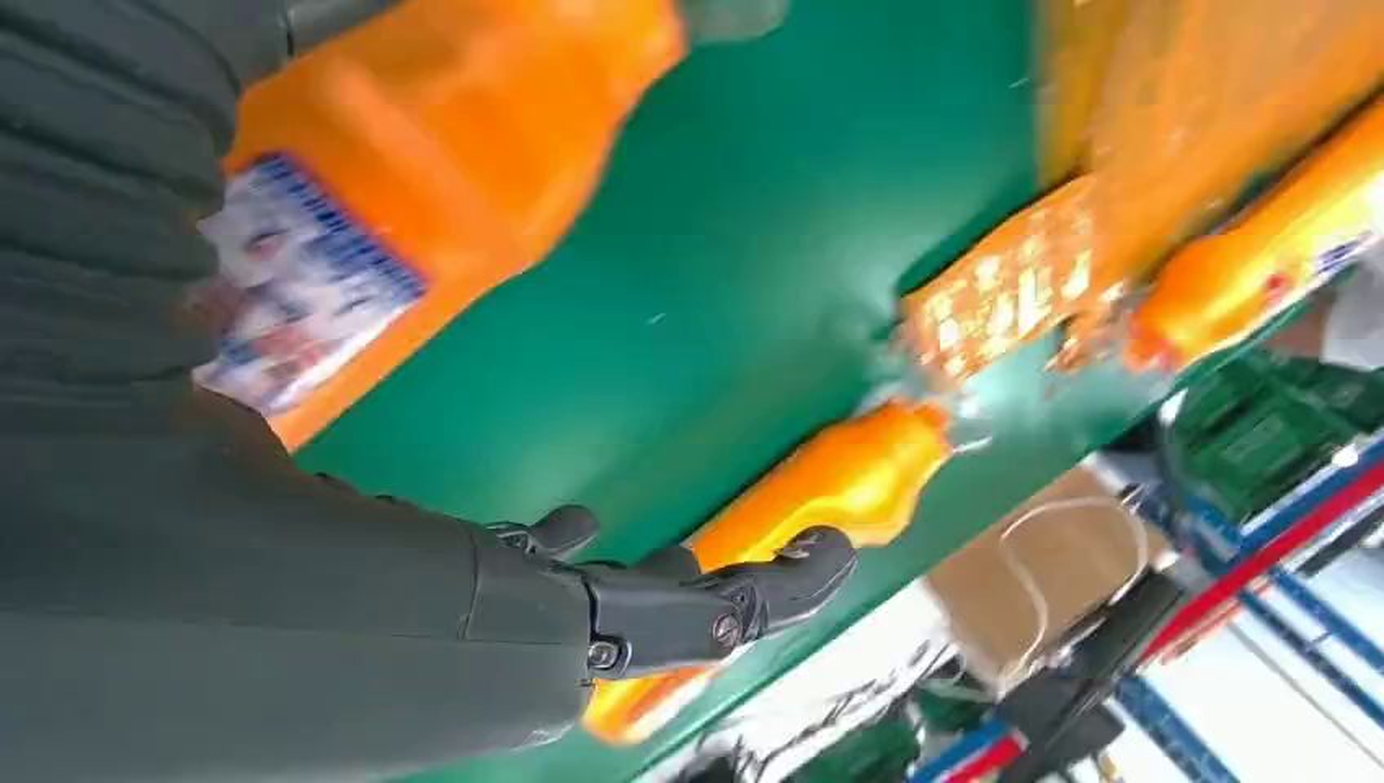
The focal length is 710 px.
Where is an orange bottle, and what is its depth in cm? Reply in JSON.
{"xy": [1247, 269], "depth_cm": 45.8}
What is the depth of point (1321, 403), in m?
2.342
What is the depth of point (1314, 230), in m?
0.449
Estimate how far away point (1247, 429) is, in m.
2.375
